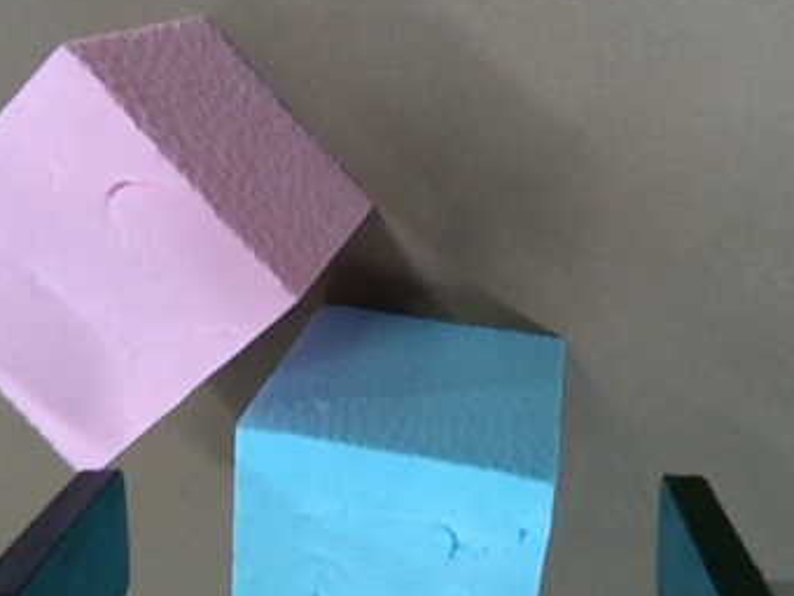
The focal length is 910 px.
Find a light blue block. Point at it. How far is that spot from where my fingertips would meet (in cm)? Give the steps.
Where the fingertips would meet: at (391, 525), depth ≈ 16.4 cm
Light blue block: at (398, 447), depth ≈ 16.7 cm
Forward = object depth − fingertip depth = 16.7 − 16.4 = 0.3 cm
Right of the fingertips ≈ 0.1 cm
Down from the fingertips ≈ -1.4 cm
Total distance = √(forward² + right² + down²) = √(0.3² + 0.1² + (-1.4)²) = 1.4 cm
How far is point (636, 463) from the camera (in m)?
0.222
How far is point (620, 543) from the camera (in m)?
0.229
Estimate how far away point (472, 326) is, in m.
0.219
